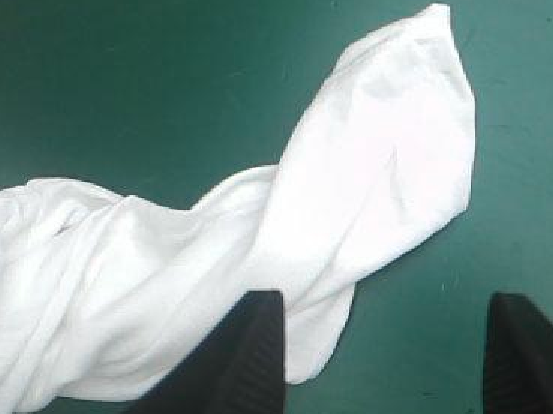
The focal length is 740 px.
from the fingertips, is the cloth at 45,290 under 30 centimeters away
yes
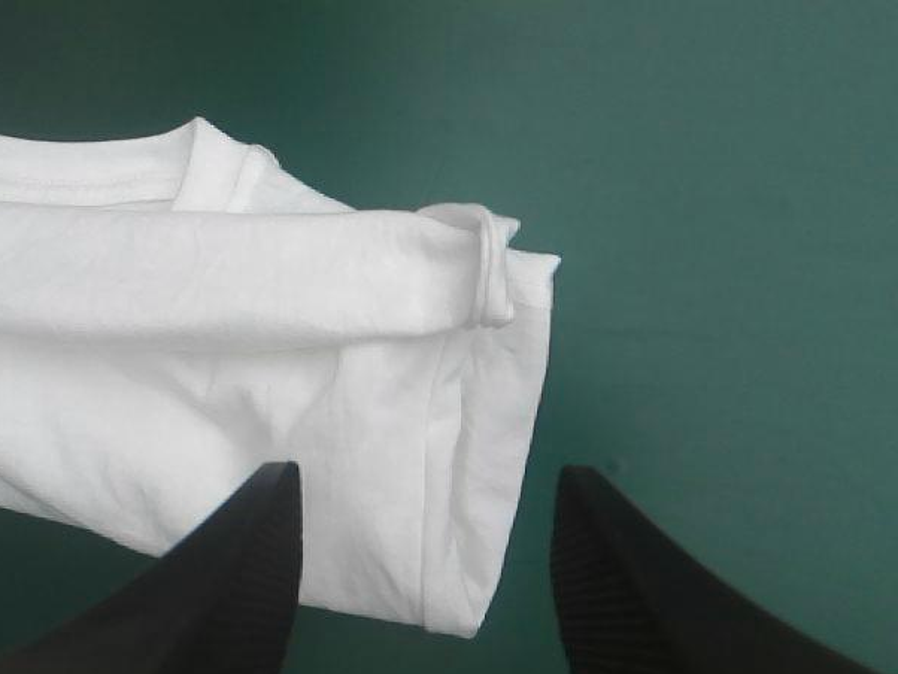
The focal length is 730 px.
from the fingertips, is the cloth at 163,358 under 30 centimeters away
yes
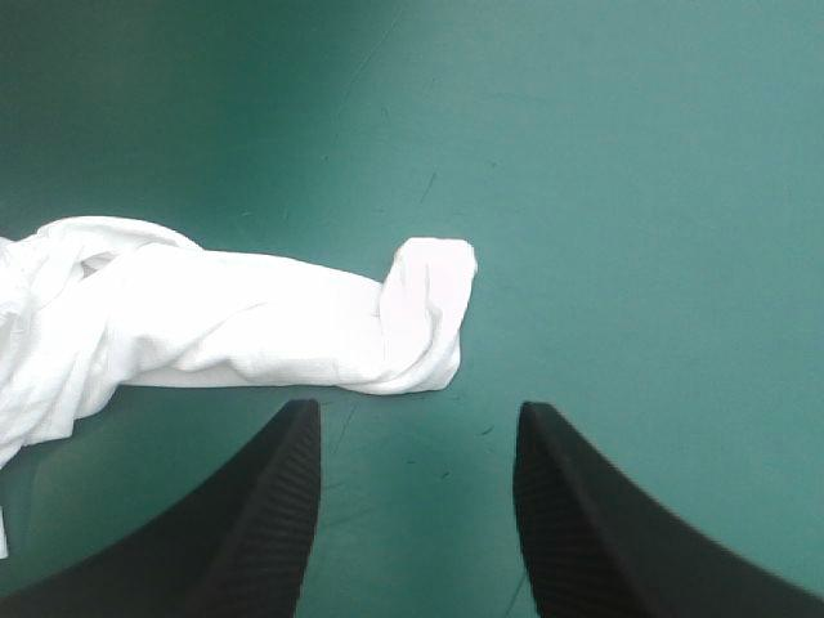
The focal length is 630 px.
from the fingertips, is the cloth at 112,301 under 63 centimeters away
yes
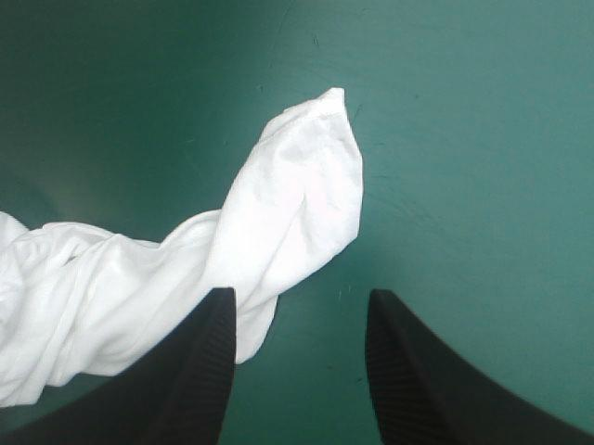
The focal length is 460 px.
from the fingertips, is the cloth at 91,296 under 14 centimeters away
no
